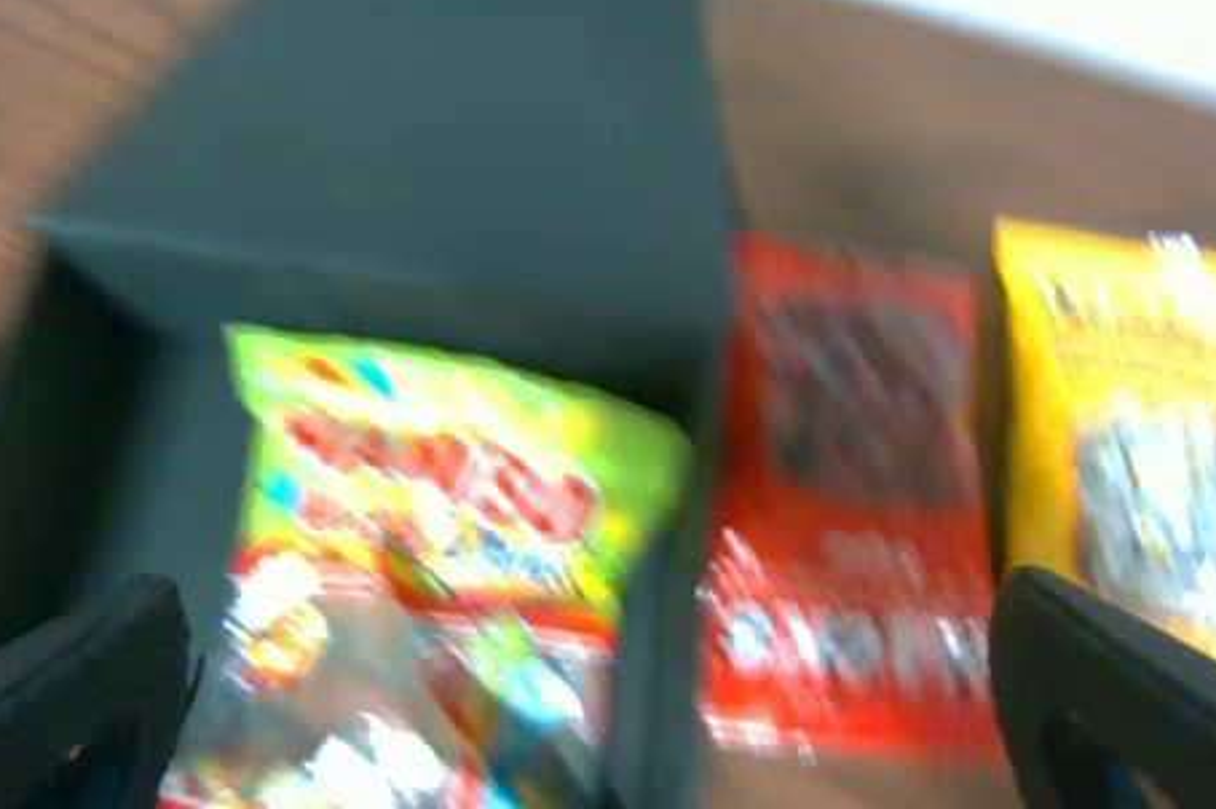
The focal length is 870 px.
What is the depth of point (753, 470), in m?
0.278
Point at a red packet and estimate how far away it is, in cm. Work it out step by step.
Location: (847, 582)
Edges: (850, 255), (850, 751)
Span in pixels = 751 − 255 = 496 px
Actual span ≈ 16.4 cm
Distance = focal length × actual span / span in pixels = 870 × 16.4 / 496 = 28.8 cm
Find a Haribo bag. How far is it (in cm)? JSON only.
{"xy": [1153, 322], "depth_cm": 32.0}
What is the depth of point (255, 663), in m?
0.246
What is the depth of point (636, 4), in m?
0.381
